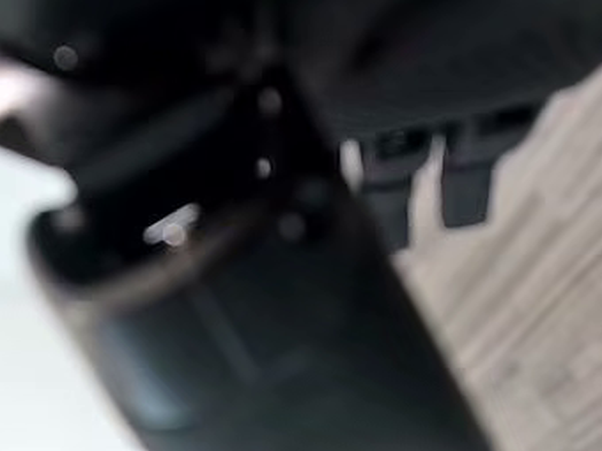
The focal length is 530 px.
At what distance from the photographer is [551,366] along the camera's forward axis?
96.1 cm

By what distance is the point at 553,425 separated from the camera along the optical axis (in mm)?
950

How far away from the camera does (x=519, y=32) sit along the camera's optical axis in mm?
64

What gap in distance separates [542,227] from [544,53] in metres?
1.009

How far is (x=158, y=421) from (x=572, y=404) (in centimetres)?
102.1

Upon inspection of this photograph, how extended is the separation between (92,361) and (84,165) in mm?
21

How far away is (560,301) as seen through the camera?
954 mm

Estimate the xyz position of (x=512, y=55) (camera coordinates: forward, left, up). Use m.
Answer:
(0.068, -0.025, 0.020)

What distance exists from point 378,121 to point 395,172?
0.068 m

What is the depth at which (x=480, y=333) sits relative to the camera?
111.8 cm

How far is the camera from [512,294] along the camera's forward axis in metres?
1.050

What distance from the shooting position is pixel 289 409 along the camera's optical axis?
0.058m

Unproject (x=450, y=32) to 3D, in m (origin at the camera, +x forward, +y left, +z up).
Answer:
(0.063, -0.017, 0.022)

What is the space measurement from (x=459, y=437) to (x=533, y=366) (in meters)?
1.034

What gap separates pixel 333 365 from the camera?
0.193ft

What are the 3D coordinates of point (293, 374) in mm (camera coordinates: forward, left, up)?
(57, 1, -16)

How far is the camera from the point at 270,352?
2.22 inches
